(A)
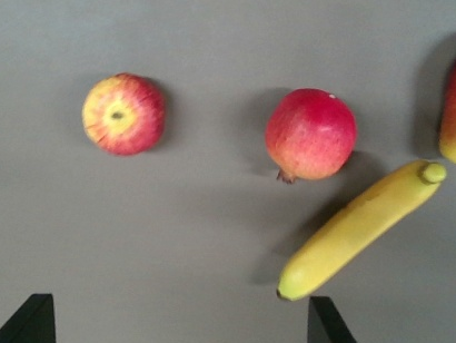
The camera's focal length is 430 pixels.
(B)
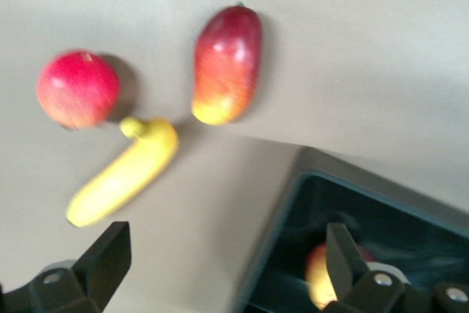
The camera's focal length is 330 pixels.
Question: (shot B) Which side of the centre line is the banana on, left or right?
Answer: Left

